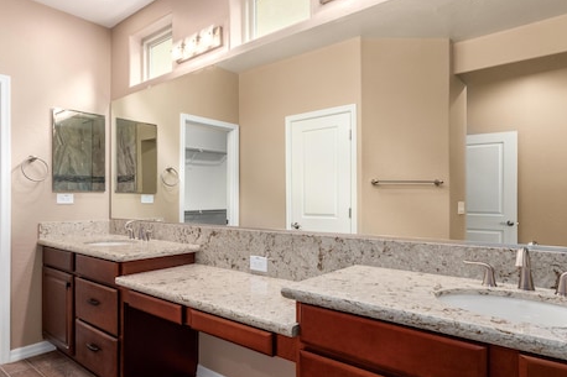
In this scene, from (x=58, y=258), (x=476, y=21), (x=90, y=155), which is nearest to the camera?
(x=476, y=21)

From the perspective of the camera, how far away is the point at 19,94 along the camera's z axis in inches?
103

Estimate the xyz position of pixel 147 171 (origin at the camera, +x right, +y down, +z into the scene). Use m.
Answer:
(-1.08, -0.14, 2.79)

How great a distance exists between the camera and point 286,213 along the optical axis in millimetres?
1878

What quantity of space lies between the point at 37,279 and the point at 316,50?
8.72 ft

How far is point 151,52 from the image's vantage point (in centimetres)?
300

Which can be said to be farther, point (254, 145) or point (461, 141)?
point (254, 145)

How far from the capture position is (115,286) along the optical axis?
1.94 m

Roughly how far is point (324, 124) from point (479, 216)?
76 cm

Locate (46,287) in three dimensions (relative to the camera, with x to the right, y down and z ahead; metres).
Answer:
(-1.82, 0.76, 2.61)

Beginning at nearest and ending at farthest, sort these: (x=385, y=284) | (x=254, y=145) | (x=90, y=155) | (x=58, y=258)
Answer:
(x=385, y=284)
(x=254, y=145)
(x=58, y=258)
(x=90, y=155)

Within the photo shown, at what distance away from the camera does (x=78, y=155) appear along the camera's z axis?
2.93 meters

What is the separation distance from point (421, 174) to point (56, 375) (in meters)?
2.59

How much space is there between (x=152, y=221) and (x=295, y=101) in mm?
1521

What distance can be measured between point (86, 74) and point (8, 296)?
1.88m

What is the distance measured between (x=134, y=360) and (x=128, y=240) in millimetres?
1041

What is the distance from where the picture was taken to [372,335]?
984mm

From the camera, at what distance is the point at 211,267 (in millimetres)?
2128

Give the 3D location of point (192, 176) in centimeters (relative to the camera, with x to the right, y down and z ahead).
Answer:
(-61, -8, 236)

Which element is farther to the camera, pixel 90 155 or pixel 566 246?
pixel 90 155

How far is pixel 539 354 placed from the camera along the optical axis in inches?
30.9

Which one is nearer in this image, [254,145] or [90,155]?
[254,145]

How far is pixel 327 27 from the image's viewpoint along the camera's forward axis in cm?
181
